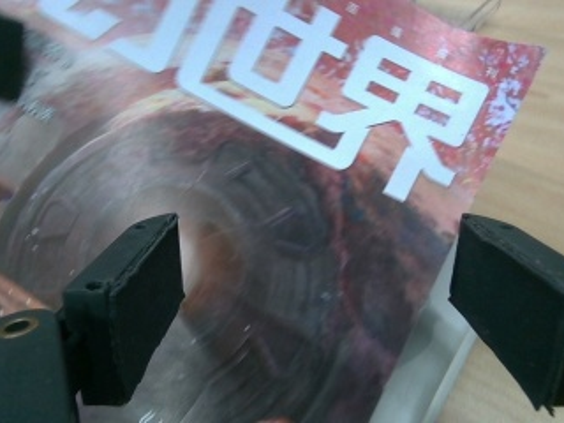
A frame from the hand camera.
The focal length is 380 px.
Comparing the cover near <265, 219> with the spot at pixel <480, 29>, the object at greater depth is the spot at pixel <480, 29>.
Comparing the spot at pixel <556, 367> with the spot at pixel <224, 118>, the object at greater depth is the spot at pixel <224, 118>.
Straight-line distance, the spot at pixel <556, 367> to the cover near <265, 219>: 3.4 inches.
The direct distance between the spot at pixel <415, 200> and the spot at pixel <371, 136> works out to 1.0 inches.
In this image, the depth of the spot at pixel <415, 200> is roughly 5.1 inches.
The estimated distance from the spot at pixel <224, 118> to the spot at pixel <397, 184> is 2.5 inches.
